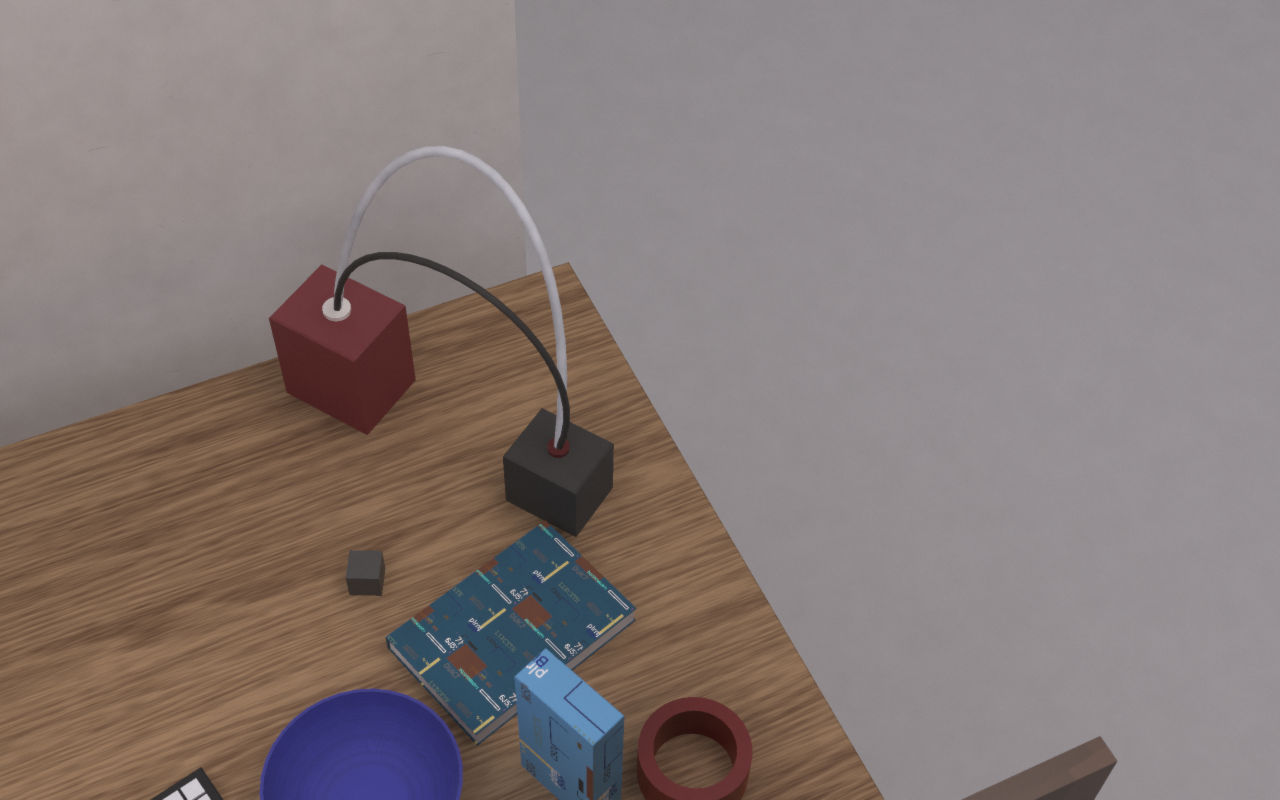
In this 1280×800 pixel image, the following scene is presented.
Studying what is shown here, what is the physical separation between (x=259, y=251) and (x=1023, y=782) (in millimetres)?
1164

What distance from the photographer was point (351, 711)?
148.9cm

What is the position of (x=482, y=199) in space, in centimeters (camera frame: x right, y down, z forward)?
(-19.4, -24.7, 199.2)

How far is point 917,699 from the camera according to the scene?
2.254m

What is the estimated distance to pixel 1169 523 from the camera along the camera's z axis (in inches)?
96.20

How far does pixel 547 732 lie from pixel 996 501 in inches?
49.05

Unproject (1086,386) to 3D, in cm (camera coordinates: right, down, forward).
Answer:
(71.7, -2.2, 260.0)

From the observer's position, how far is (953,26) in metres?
3.132

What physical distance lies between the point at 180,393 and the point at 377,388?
23.0 centimetres

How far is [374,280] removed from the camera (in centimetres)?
201.6

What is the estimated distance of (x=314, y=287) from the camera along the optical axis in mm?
1680

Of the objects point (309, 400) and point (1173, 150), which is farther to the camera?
point (1173, 150)

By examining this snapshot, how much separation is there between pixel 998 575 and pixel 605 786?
1117 mm

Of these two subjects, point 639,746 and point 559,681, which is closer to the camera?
point 559,681

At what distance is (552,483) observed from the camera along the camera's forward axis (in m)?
1.599

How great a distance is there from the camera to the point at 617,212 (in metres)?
2.808

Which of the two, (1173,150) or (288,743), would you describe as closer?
(288,743)
